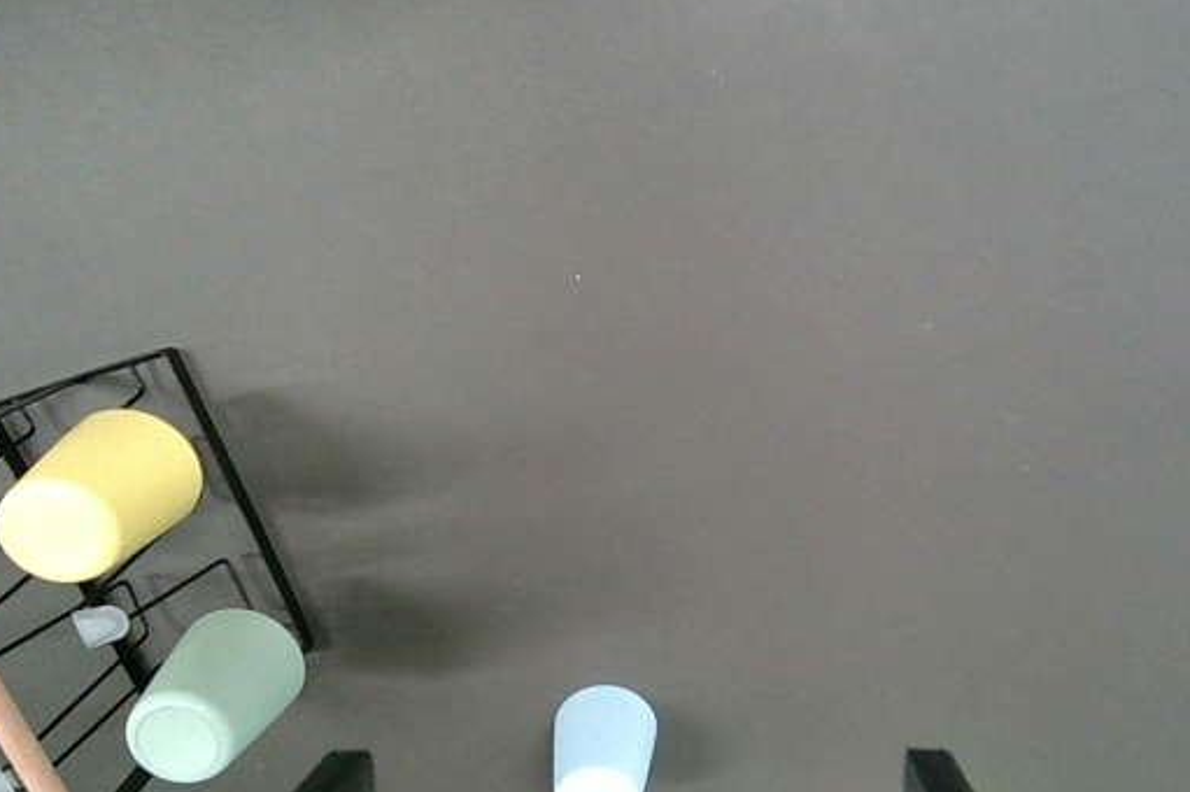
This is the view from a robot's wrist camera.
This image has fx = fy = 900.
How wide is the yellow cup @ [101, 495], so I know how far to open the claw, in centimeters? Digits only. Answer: 6.5
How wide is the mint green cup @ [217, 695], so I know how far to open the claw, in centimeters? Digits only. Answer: 6.8
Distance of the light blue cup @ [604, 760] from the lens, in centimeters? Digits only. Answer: 59.0
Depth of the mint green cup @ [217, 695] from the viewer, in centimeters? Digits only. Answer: 48.6
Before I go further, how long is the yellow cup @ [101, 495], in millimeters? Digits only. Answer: 117
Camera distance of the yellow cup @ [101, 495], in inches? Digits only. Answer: 17.6
